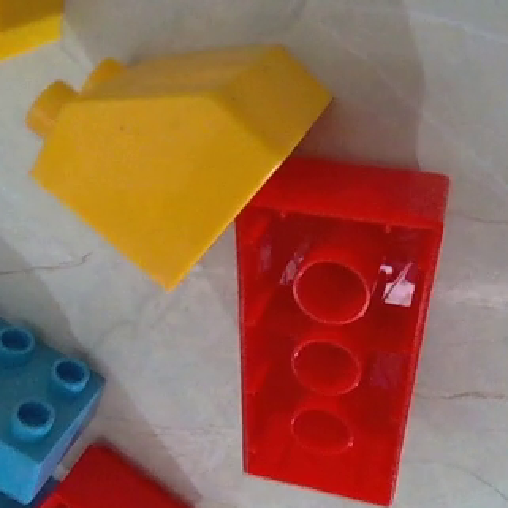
Quick check: is the upside-down red brick @ (341, 331) more than 7 centimetres wide?
=> No.
Given the location of the yellow sloped brick @ (179, 143), what camera-frame translation (left/right, up/down, forward/back) would bring the upside-down red brick @ (341, 331) to it?
=> Left 2.5 centimetres, then up 2.6 centimetres, then back 2.4 centimetres.
